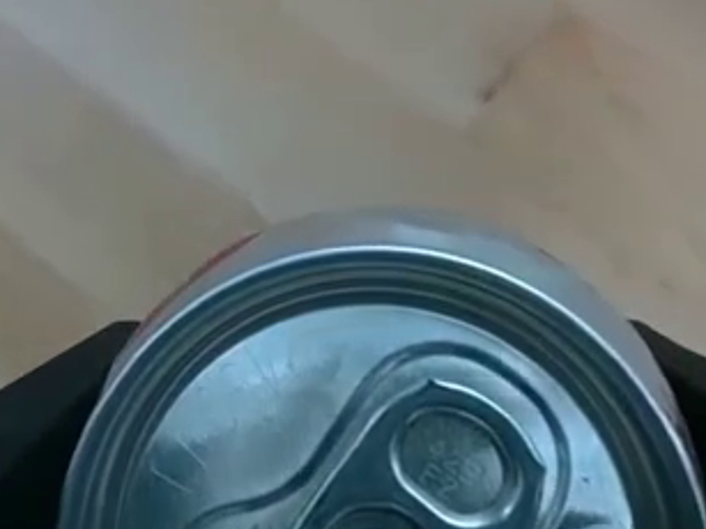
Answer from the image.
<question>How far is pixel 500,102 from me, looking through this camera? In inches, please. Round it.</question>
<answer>The camera is 7 in from pixel 500,102.</answer>
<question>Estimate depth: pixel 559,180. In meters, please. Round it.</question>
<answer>Close to 0.18 m.</answer>
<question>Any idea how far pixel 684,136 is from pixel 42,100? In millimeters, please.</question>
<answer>approx 162 mm</answer>
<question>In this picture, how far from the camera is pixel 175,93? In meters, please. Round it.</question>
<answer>Estimated at 0.19 m.</answer>
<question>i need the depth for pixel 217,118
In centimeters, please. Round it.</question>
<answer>Around 19 cm.</answer>
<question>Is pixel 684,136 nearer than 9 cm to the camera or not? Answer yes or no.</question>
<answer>no</answer>
